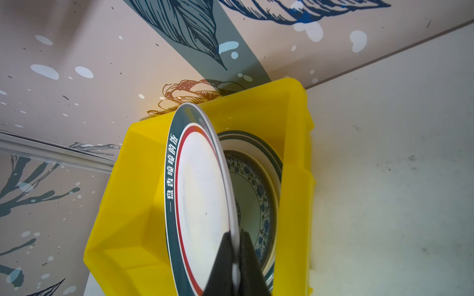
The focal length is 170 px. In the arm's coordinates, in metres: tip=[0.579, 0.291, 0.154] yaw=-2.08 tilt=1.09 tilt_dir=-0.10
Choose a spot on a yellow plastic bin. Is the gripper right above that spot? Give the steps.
Yellow plastic bin: pixel (126, 253)
Where the gripper would land: (306, 238)
Error right in the image ≈ -0.316 m
Error up in the image ≈ -0.022 m
Image right, in the arm's axes = (cos(yaw), sin(yaw)) = (cos(-2.08), sin(-2.08)) = (-0.487, -0.873)
Image up, in the arm's axes = (-sin(yaw), cos(yaw)) = (0.873, -0.487)
Move = error right × image right + error up × image up = -0.316 × (-0.487, -0.873) + (-0.022) × (0.873, -0.487) = (0.135, 0.287) m
New position = tip + move = (0.579, 0.291) + (0.135, 0.287) = (0.714, 0.578) m
Length of the move = √(0.135² + 0.287²) = 0.317 m
Lined up (within 0.02 m)? 0.317 ≥ 0.02, so no
